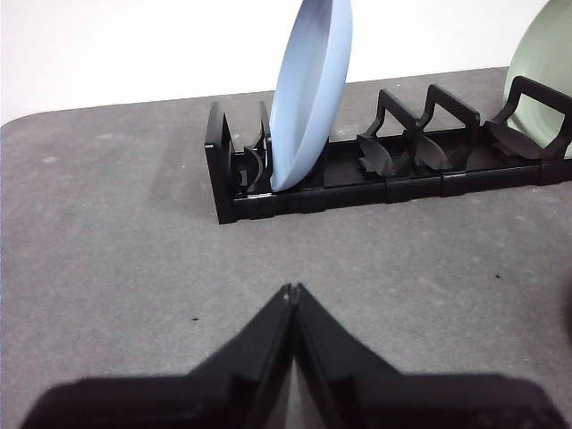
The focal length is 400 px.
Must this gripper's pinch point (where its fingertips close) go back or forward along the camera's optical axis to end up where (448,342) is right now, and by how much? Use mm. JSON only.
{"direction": "forward", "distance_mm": 128}

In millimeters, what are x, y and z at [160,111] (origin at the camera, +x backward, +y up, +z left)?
(-664, 169, 216)

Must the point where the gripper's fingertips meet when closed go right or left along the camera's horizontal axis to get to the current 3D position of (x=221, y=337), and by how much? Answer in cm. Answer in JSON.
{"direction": "left", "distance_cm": 4.8}

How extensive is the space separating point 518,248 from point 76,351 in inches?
12.89

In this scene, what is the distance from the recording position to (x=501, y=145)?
1.462 feet

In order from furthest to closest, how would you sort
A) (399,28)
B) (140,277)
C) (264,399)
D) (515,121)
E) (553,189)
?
(399,28) > (515,121) > (553,189) > (140,277) > (264,399)

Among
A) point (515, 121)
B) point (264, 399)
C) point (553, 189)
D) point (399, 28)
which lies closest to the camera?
point (264, 399)

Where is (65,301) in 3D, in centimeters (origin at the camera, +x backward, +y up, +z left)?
(-30.2, -6.4, 16.8)

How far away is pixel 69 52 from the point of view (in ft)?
2.171

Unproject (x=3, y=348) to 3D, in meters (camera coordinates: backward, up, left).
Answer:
(-0.268, -0.088, 0.192)

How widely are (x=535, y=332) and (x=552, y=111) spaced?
30.6 cm

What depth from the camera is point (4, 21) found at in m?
0.627

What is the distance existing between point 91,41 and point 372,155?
0.512 metres

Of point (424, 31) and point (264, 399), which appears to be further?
point (424, 31)

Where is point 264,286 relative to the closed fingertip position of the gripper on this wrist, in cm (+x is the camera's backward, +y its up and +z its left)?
(-18.0, -2.4, 2.2)

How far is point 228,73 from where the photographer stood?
0.708m

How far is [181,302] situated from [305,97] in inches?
10.26

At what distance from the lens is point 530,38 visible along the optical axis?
18.06 inches

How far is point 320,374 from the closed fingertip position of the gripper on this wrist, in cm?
4.5

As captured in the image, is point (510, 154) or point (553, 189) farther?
point (510, 154)

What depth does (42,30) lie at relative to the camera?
2.100 ft

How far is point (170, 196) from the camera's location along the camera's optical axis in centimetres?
42.6

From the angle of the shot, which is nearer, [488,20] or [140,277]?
[140,277]

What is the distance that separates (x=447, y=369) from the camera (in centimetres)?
23.6

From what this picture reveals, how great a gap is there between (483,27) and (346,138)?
395 millimetres

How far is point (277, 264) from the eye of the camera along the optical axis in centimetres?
32.2

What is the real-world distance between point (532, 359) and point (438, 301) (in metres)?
0.063
